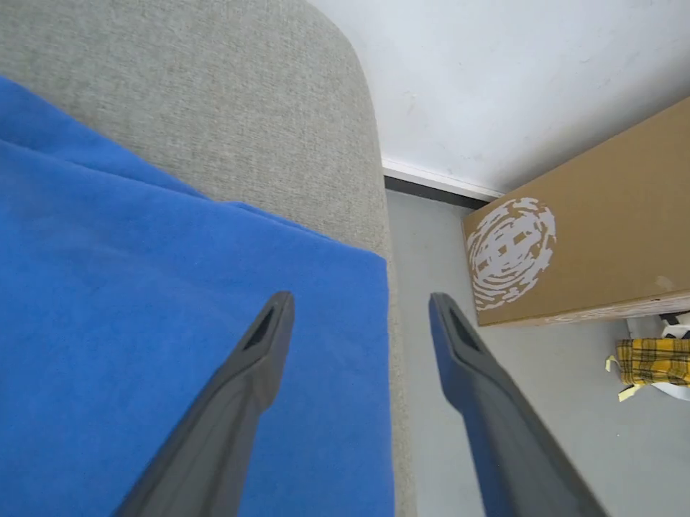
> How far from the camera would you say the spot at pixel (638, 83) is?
18.8 inches
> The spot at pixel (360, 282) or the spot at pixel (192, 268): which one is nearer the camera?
The spot at pixel (192, 268)
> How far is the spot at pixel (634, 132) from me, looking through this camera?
18.4 inches
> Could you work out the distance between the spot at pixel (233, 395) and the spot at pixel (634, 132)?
24.0 inches
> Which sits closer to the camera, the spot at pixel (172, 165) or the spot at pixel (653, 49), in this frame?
The spot at pixel (172, 165)
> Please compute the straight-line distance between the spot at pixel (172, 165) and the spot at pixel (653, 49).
22.5 inches
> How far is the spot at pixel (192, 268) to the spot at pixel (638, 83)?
24.6 inches
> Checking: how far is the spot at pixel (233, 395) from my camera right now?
2.9 inches
